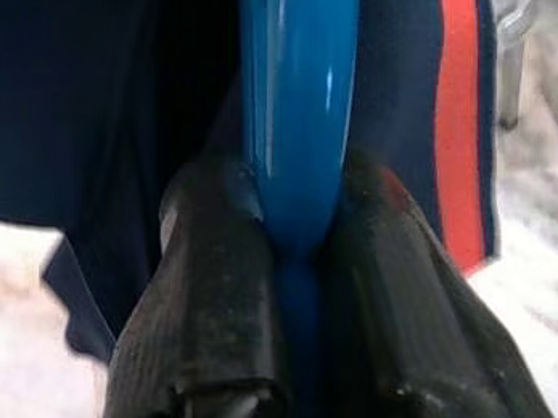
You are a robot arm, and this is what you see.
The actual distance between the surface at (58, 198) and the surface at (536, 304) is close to 105 cm.
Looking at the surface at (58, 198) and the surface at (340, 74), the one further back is the surface at (58, 198).
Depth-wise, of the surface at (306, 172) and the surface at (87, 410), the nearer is the surface at (306, 172).
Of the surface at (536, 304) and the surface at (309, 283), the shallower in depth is the surface at (309, 283).
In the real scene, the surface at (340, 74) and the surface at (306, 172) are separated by 1 cm, point to point.
